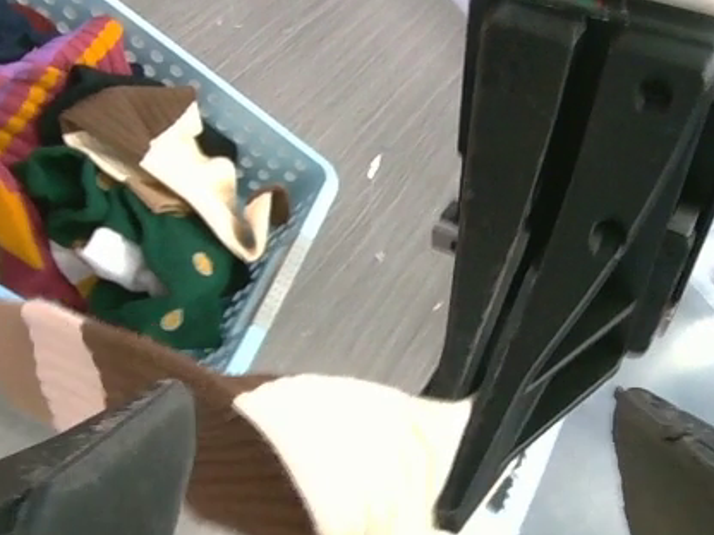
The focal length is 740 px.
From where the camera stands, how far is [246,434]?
17.7cm

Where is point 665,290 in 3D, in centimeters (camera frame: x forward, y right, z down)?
(19.7, 8.4, 0.6)

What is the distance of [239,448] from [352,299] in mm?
432

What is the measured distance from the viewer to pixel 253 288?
1.628 ft

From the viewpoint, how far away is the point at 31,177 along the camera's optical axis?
0.427m

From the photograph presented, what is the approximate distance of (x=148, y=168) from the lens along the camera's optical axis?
458 mm

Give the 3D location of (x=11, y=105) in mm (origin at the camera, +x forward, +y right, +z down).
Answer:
(427, -190, -89)

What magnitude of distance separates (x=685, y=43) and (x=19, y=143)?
0.391m

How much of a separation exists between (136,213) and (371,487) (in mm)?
319

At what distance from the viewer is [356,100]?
704 millimetres

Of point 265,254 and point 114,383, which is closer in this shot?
point 114,383

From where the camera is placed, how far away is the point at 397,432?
17.2 cm

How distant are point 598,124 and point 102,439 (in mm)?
118

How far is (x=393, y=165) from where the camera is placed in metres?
0.699

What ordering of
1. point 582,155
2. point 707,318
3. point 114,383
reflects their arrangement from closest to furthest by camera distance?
point 582,155, point 114,383, point 707,318

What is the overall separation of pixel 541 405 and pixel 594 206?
6.3cm

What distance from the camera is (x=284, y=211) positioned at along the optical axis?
1.722 ft

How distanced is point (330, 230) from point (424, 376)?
146 mm

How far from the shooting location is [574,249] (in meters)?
0.169

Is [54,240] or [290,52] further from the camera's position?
[290,52]

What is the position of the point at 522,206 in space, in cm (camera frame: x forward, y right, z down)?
(17.3, 3.9, -1.4)

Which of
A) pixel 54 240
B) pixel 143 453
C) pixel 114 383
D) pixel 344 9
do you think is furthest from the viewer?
pixel 344 9

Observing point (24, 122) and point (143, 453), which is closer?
point (143, 453)
